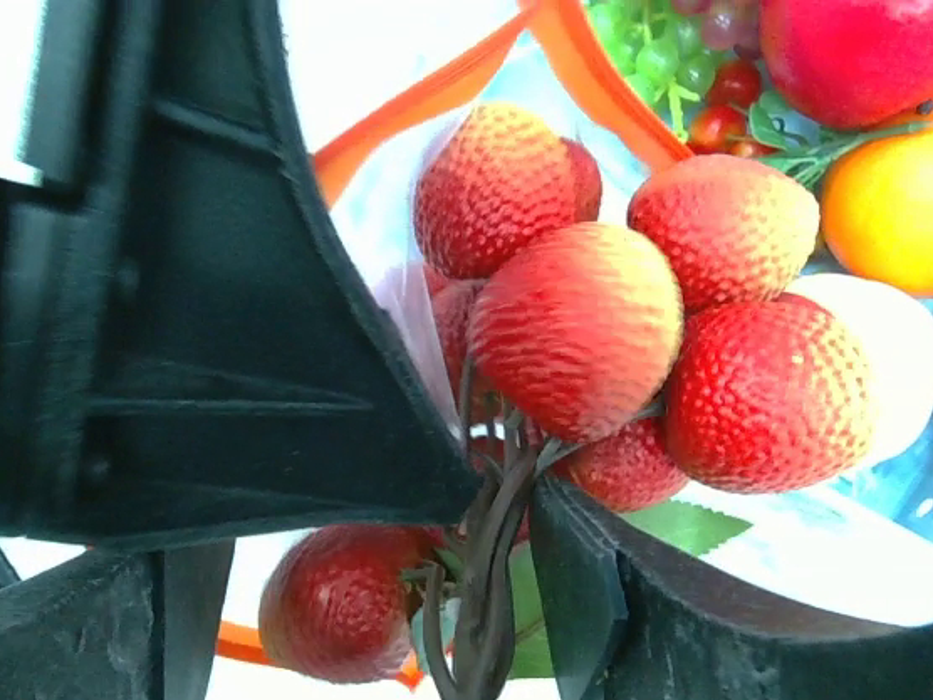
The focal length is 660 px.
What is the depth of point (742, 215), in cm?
13.2
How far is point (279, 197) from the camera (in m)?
0.093
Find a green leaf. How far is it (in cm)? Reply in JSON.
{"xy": [534, 653], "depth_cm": 14.8}
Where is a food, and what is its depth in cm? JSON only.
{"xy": [732, 222], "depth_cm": 13.2}
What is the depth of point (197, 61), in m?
0.079
